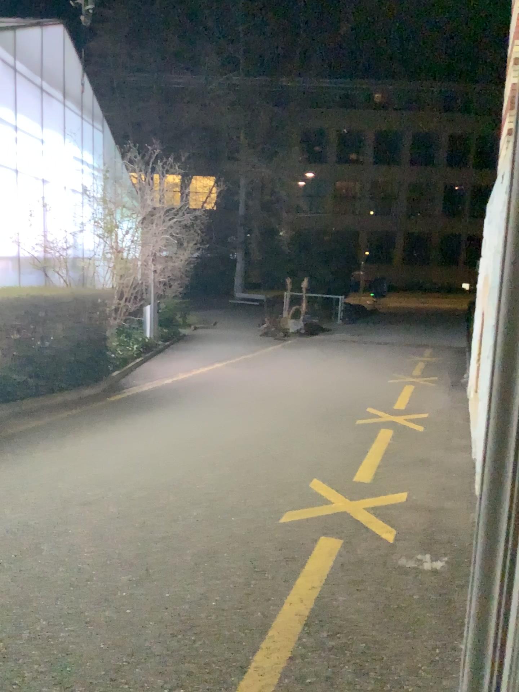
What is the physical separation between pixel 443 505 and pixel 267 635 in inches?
82.0

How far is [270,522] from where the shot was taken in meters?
4.07

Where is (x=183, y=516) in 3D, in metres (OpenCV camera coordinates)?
(-0.54, 1.28, 4.12)

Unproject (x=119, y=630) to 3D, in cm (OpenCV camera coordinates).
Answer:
(-68, 142, 279)

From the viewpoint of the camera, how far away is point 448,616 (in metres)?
2.96

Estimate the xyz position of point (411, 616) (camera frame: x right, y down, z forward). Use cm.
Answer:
(78, 142, 293)

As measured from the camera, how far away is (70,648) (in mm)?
2643

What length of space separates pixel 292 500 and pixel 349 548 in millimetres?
844

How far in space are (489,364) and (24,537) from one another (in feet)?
11.8

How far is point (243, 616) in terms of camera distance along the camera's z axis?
9.60 ft

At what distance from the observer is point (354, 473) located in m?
4.99

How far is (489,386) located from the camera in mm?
907

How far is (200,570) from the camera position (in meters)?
3.37

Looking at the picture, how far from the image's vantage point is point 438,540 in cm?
379

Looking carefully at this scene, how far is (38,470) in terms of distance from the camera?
16.2 feet
